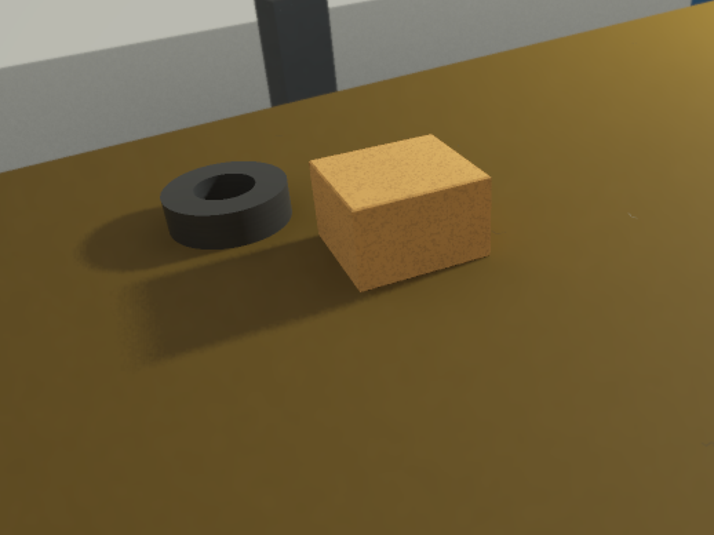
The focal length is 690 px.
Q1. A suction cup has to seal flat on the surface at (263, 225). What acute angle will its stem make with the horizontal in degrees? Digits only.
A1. 0

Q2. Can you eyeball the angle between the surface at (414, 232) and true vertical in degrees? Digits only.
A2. 0

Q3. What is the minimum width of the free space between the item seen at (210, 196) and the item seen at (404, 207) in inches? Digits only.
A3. 0.9

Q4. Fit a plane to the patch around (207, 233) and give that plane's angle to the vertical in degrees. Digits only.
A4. 0

